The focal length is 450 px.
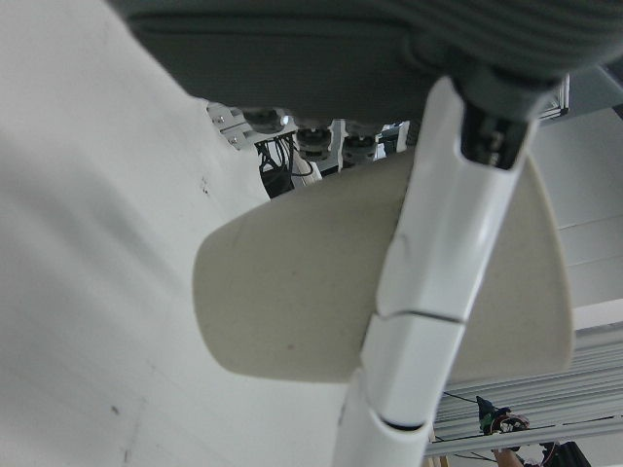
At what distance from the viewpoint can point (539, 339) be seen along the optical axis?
0.102 m

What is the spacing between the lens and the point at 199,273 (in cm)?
13.4

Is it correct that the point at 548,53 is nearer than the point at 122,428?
Yes

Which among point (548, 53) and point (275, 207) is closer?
point (548, 53)

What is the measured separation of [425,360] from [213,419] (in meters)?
0.345

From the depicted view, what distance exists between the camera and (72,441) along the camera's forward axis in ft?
0.809

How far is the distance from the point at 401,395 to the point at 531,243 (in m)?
0.045

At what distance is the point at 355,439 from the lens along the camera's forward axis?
9.2cm

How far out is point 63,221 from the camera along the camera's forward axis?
0.280m

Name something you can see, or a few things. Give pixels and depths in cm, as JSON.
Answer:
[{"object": "cup", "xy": [281, 302], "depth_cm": 11.7}]

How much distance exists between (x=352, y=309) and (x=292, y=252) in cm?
2.1

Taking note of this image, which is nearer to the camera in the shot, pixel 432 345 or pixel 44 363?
pixel 432 345

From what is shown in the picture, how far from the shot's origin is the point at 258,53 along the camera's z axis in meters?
0.080

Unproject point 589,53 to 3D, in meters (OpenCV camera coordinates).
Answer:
(0.038, -0.024, 0.061)

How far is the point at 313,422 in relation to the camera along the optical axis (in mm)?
606

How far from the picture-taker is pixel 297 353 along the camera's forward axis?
118 millimetres

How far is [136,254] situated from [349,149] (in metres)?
0.234

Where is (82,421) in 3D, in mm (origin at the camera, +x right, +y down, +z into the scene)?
(-132, 109, 256)
